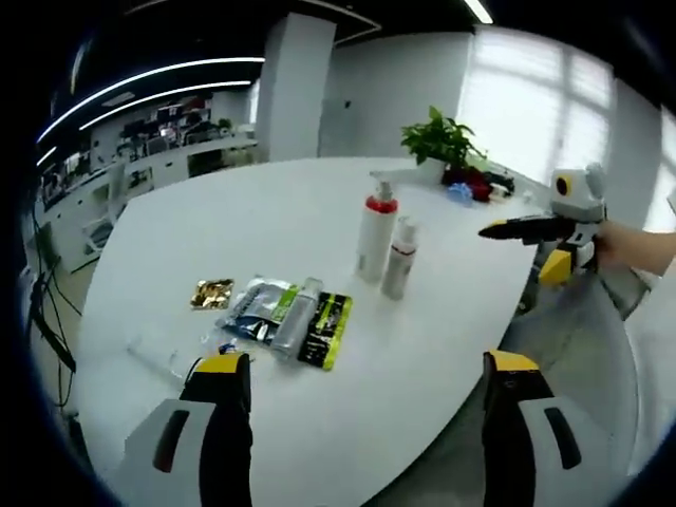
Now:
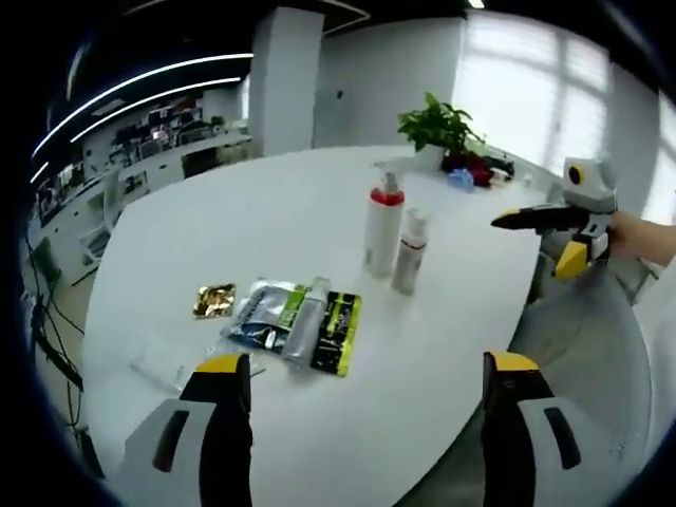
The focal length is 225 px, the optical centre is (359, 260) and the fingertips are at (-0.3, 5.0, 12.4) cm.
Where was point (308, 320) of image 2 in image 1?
[299, 316]
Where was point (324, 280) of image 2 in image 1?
[317, 281]
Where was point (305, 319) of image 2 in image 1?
[296, 315]
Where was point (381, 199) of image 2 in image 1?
[376, 206]
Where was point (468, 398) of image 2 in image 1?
[451, 402]
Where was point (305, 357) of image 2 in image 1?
[293, 350]
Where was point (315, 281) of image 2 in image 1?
[307, 281]
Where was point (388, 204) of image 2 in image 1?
[382, 211]
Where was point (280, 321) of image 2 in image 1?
[273, 316]
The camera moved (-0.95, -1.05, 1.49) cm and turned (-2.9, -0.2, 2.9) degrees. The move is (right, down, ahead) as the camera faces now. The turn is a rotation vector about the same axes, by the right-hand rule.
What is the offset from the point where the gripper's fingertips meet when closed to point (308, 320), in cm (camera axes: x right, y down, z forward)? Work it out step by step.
Match in image 1: (299, 316)
Lens distortion: small
Corrected for the turn = (299, 316) rotated by (2.9, 0.2, -2.9) degrees = (303, 307)
Disparity in y = 307 − 320 = -13 px
Pixels from centre = 307 − 260 = 47 px
Depth = (focal length × move down − pixels from centre × move ahead) ÷ disparity = (225 × (-1.05) − 47 × 1.49) ÷ (-13) = (-236.25 − 70.03) ÷ (-13) = -306.28 ÷ (-13) = 23.6 cm
Right of the camera ≈ -5.6 cm
Down from the camera ≈ 6.6 cm
From the fingertips = (right, down, depth) − fingertips = (-5.6, 6.6, 23.6) − (-0.3, 5.0, 12.4) = (-5.3, 1.6, 11.2) cm
Between the fingers? no
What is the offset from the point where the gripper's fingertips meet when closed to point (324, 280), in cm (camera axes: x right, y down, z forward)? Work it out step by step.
Match in image 1: (317, 281)
Lens distortion: small
Corrected for the turn = (317, 281) rotated by (2.9, 0.2, -2.9) degrees = (319, 272)
Disparity in y = 272 − 280 = -8 px, too small to triangulate
Depth by eye ≈ 28.6 cm
Right of the camera = (x − centre x) × depth ÷ focal length = (324 − 359) × 28.6 ÷ 225 = -4.4 cm
Down from the camera = (y − centre y) × depth ÷ focal length = (280 − 260) × 28.6 ÷ 225 = 2.5 cm
From the fingertips = (right, down, depth) − fingertips = (-4.4, 2.5, 28.6) − (-0.3, 5.0, 12.4) = (-4.1, -2.5, 16.2) cm
Between the fingers? no
